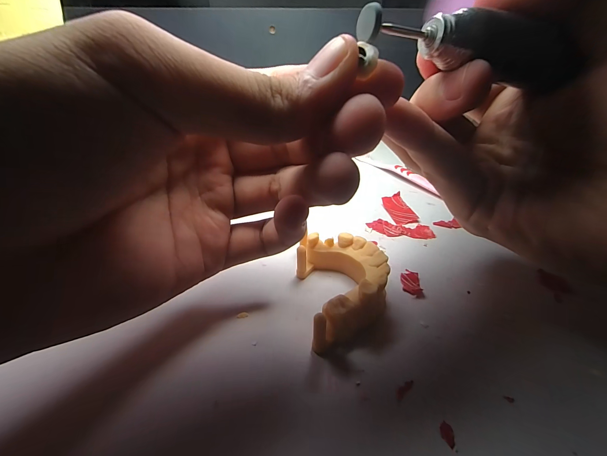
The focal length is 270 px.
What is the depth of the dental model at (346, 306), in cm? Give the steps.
Edges: (317, 232), (317, 354)
Physical size ≈ 5.8 cm
Size in the image = 354 - 232 = 122 px
Depth = focal length · physical size / size in the image = 270 · 5.8 / 122 = 12.8 cm
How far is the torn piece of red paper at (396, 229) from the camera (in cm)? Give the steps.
Edges: (366, 225), (435, 234)
Physical size ≈ 4.7 cm
Size in the image = √((435 - 366)² + (234 - 225)²) = 70 px
Depth = focal length · physical size / size in the image = 270 · 4.7 / 70 = 18.1 cm
